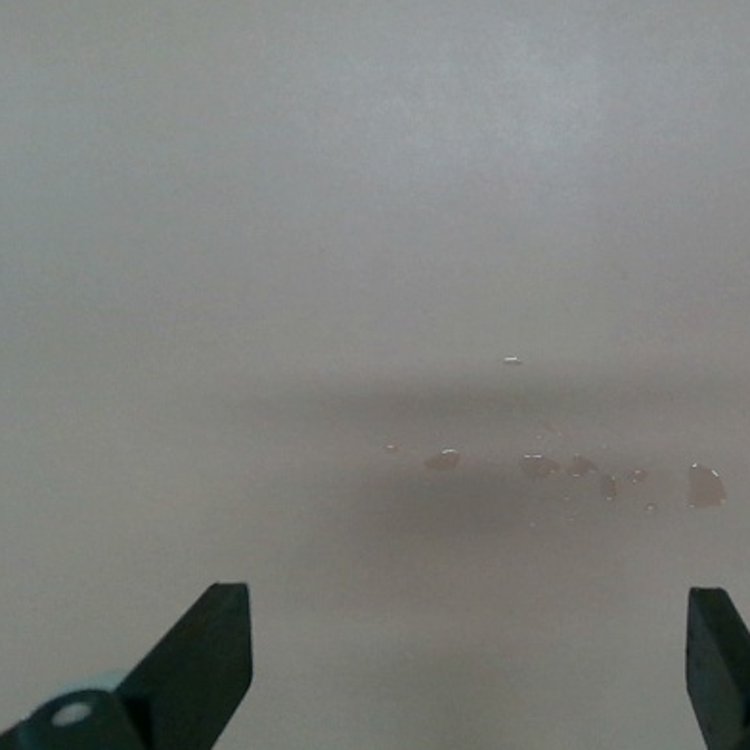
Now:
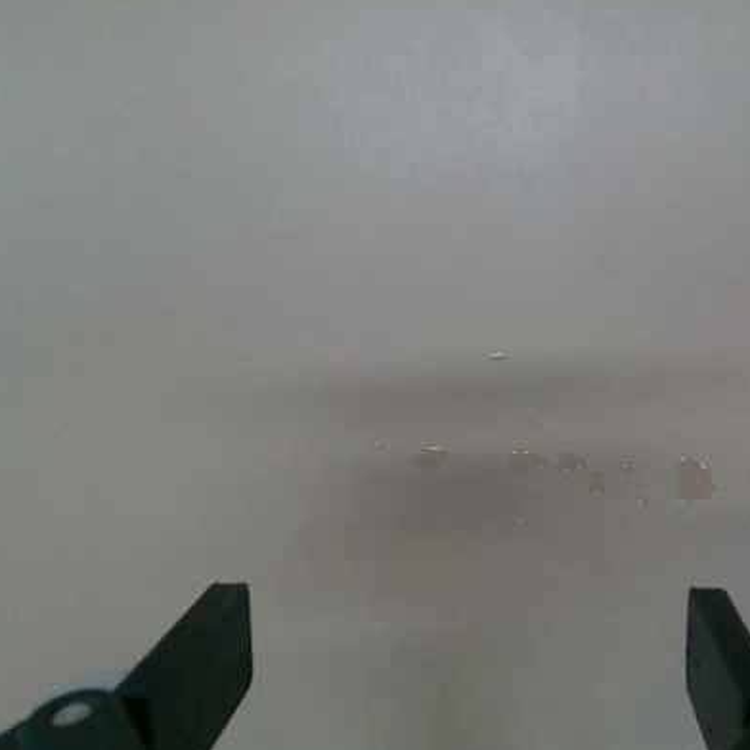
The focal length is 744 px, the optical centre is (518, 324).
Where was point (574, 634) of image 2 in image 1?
[584, 639]
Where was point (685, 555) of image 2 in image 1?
[696, 562]
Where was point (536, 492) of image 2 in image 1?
[548, 497]
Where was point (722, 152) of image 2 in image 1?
[738, 161]
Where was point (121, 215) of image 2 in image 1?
[141, 214]
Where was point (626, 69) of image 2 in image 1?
[645, 79]
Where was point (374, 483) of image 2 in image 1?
[387, 485]
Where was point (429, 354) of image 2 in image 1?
[445, 358]
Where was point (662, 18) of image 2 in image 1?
[682, 28]
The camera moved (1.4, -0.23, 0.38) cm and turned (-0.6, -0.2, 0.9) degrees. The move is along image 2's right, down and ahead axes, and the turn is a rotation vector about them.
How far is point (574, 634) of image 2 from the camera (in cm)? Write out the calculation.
Same point in image 1: (584, 639)
Lens distortion: small
Without the rotation = (584, 639) rotated by (0.6, 0.2, -0.9) degrees = (591, 629)
Disparity in x = 591 - 574 = 17 px
Pixels from centre = 591 - 518 = 73 px
Depth = (focal length * move right - pixels from centre * move ahead) / disparity = (744 * 1.4 - 73 * 0.38) / 17 = (1041.6 - 27.74) / 17 = 1013.86 / 17 = 59.6 cm
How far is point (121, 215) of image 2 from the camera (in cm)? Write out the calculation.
Same point in image 1: (141, 214)
Lens distortion: small
Without the rotation = (141, 214) rotated by (0.6, 0.2, -0.9) degrees = (142, 212)
Disparity in x = 142 - 121 = 21 px
Pixels from centre = 142 - 518 = -376 px
Depth = (focal length * move right - pixels from centre * move ahead) / disparity = (744 * 1.4 - (-376) * 0.38) / 21 = (1041.6 - (-142.88)) / 21 = 1184.48 / 21 = 56.4 cm
